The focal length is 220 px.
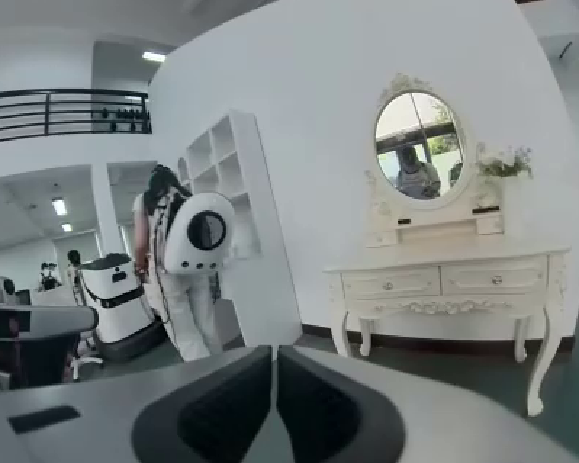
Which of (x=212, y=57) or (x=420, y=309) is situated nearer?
(x=420, y=309)

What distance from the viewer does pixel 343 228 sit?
136.6 centimetres

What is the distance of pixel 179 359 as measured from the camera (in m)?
1.661

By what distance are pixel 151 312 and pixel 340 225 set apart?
217.5cm

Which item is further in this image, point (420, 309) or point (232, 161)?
point (232, 161)

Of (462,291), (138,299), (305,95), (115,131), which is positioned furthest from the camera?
(115,131)

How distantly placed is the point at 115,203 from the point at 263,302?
279.9 centimetres

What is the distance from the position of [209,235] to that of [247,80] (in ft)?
4.544

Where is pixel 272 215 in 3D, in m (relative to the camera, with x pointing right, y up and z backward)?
(-0.131, 0.121, -1.647)

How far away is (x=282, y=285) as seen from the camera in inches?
66.04

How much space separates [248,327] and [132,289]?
1.470 metres

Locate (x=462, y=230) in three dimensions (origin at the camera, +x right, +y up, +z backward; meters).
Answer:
(0.826, 0.012, -0.909)

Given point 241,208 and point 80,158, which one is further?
point 80,158

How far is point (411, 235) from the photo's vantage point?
1.063 metres

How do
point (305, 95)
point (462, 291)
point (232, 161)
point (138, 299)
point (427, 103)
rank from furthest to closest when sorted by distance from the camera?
point (138, 299), point (232, 161), point (305, 95), point (427, 103), point (462, 291)

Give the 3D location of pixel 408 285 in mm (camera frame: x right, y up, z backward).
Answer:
(461, -204, -782)

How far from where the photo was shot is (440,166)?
94.3 centimetres

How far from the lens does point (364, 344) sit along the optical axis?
1321 millimetres

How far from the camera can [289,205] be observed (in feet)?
5.184

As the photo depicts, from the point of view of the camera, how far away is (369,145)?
3.748ft

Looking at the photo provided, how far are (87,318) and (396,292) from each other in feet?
3.008

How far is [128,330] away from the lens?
178.5cm

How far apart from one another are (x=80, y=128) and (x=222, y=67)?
7.684 ft
